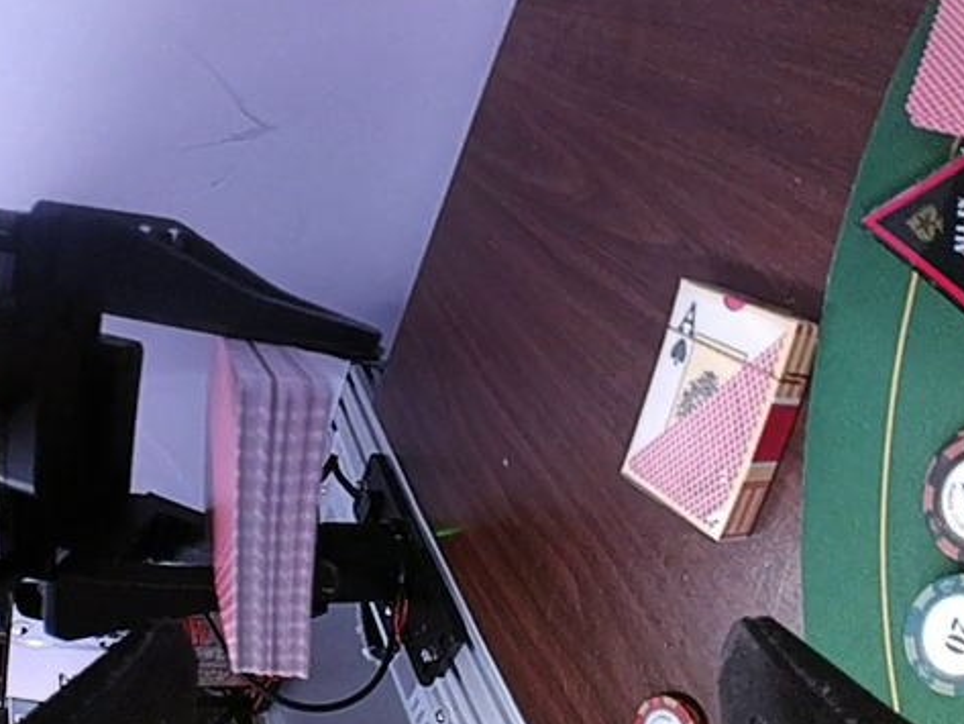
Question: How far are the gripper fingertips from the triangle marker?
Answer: 7.9 in

